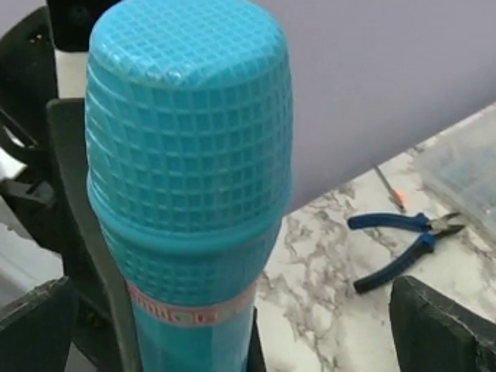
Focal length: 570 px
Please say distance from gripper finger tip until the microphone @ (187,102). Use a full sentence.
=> The microphone @ (187,102) is located 2.6 in from the end effector's fingertips.
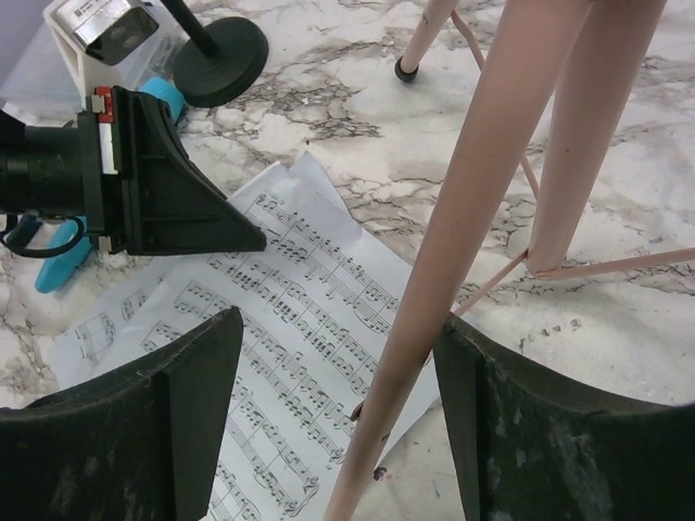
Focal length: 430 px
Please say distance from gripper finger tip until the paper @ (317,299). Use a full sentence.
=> The paper @ (317,299) is located 6.8 in from the end effector's fingertips.
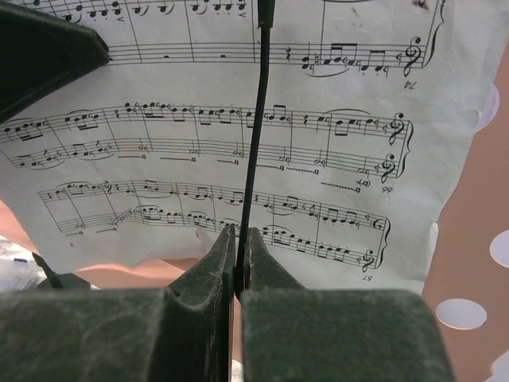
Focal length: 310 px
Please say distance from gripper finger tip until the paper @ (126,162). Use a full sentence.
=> The paper @ (126,162) is located 3.0 in from the end effector's fingertips.
